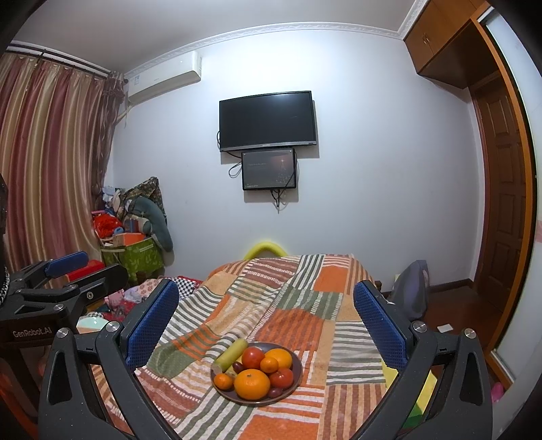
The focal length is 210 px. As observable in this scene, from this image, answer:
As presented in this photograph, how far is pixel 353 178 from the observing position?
1461mm

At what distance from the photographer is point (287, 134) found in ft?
4.707

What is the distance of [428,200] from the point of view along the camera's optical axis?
4.459 feet

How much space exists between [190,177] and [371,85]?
68.49 inches

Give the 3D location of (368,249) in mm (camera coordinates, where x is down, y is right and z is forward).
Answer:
(198, 821, 1523)

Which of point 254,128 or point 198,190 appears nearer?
point 254,128

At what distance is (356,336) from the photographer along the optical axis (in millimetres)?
460

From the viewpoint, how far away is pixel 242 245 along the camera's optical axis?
67.11 inches

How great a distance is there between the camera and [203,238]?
175.7 centimetres

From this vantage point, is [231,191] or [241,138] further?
[231,191]

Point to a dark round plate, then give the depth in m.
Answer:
(299, 367), 0.371 m

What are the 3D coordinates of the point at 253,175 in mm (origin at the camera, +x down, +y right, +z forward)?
(-362, -82, 1512)

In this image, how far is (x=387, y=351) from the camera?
0.072 metres

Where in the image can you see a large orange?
(252, 384)

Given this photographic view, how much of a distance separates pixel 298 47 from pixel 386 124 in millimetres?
1012

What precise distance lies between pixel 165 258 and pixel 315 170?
1.580m

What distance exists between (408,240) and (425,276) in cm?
35.4

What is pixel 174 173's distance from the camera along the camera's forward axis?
1.711m

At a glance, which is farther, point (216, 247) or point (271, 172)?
point (216, 247)

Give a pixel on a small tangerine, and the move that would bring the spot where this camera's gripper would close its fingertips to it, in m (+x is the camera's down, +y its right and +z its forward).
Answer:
(224, 381), offset (0.265, -0.080, 0.185)
